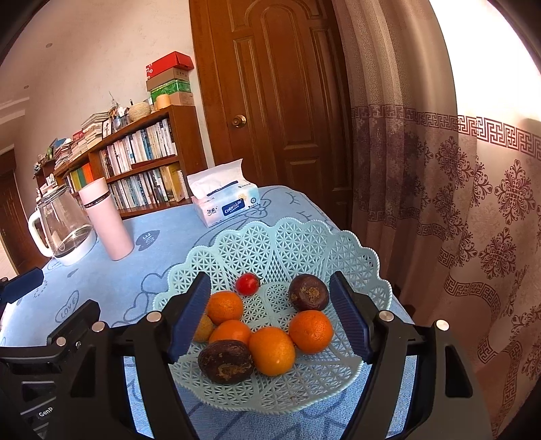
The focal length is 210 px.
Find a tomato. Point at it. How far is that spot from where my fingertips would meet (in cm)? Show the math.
Where the fingertips would meet: at (269, 279), depth ~ 12.9 cm
Tomato: at (247, 284), depth ~ 22.0 cm
Ahead = object depth - fingertip depth = 22.0 - 12.9 = 9.1 cm
Right of the fingertips ~ -2.4 cm
Down from the fingertips ~ 3.3 cm
Total distance = sqrt(ahead**2 + right**2 + down**2) = sqrt(9.1**2 + (-2.4)**2 + 3.3**2) = 10.0 cm
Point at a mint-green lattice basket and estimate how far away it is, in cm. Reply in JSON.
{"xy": [286, 249], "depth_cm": 25.6}
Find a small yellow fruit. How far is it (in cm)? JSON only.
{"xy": [205, 327], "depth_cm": 16.4}
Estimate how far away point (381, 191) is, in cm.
69.5
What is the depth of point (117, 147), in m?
1.030
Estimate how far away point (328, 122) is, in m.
0.979
